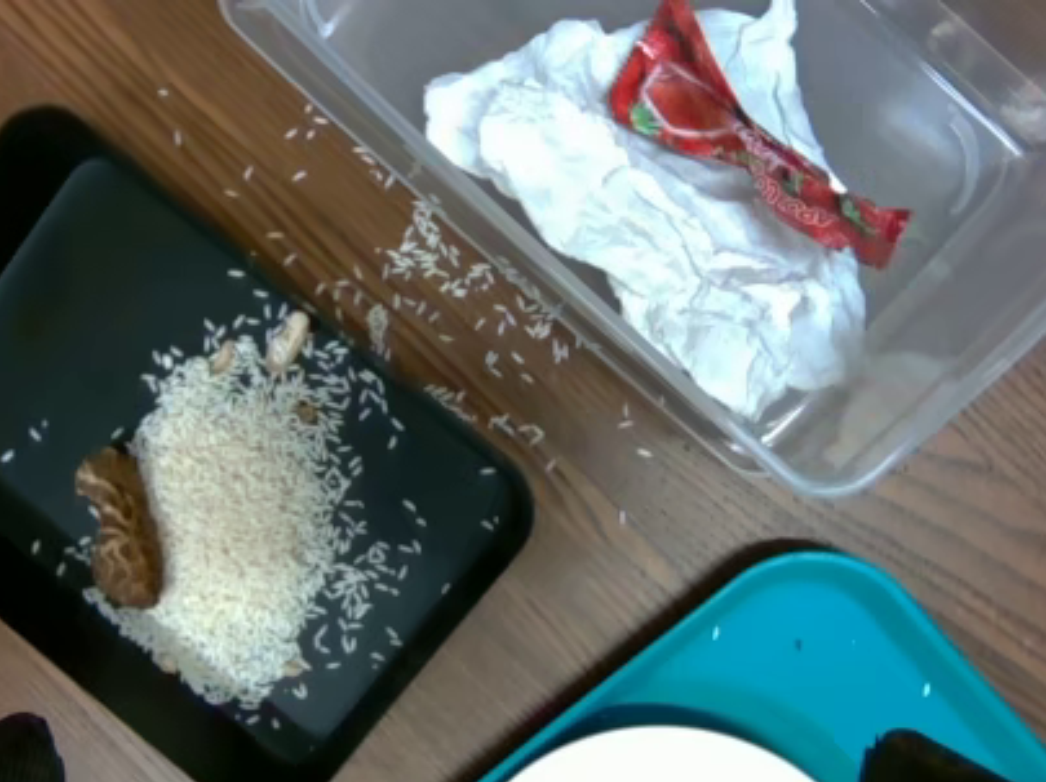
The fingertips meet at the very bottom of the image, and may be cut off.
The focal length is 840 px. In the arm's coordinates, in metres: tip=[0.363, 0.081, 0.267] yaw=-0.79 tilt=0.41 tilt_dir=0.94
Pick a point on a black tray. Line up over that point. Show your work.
Black tray: pixel (68, 280)
Spot straight below the gripper: (507, 518)
Offset right in the image ~ -0.198 m
Offset up in the image ~ 0.102 m
Image right, in the arm's axes = (cos(yaw), sin(yaw)) = (cos(-0.79), sin(-0.79)) = (0.704, -0.710)
Image up, in the arm's axes = (-sin(yaw), cos(yaw)) = (0.710, 0.704)
Move = offset right * image right + offset up * image up = -0.198 * (0.704, -0.710) + 0.102 * (0.710, 0.704) = (-0.067, 0.212) m
New position = tip + move = (0.363, 0.081) + (-0.067, 0.212) = (0.296, 0.293) m
Distance to move = sqrt((-0.067)**2 + 0.212**2) = 0.222 m
Already lined up (within 0.02 m)? 0.222 >= 0.02, so no
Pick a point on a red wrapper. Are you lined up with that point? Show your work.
Red wrapper: pixel (677, 107)
Spot straight below the gripper: (507, 518)
Offset right in the image ~ 0.062 m
Offset up in the image ~ 0.161 m
Image right, in the arm's axes = (cos(yaw), sin(yaw)) = (cos(-0.79), sin(-0.79)) = (0.704, -0.710)
Image up, in the arm's axes = (-sin(yaw), cos(yaw)) = (0.710, 0.704)
Move = offset right * image right + offset up * image up = 0.062 * (0.704, -0.710) + 0.161 * (0.710, 0.704) = (0.158, 0.069) m
New position = tip + move = (0.363, 0.081) + (0.158, 0.069) = (0.521, 0.150) m
Distance to move = sqrt(0.158**2 + 0.069**2) = 0.172 m
Lined up (within 0.02 m)? 0.172 >= 0.02, so no
